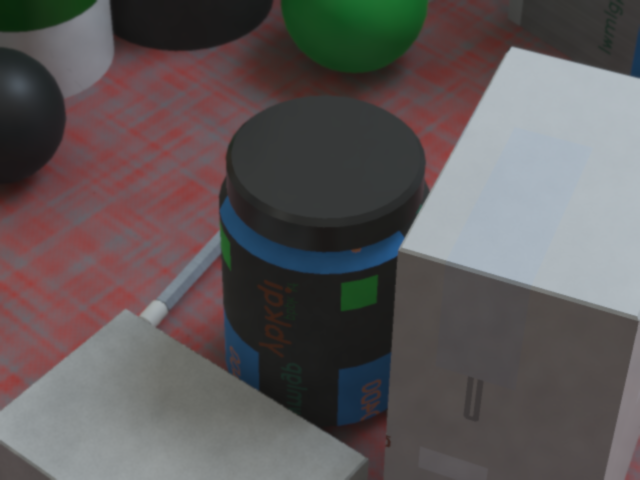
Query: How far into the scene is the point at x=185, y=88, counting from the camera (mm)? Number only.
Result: 709
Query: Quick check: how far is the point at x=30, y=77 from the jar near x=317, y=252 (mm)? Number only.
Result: 184
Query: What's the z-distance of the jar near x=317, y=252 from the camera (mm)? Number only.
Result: 506
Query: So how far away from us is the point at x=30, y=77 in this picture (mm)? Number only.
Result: 631
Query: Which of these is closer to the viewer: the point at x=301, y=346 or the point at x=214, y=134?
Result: point at x=301, y=346
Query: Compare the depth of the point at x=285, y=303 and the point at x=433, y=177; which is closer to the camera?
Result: point at x=285, y=303
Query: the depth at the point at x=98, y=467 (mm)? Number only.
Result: 521
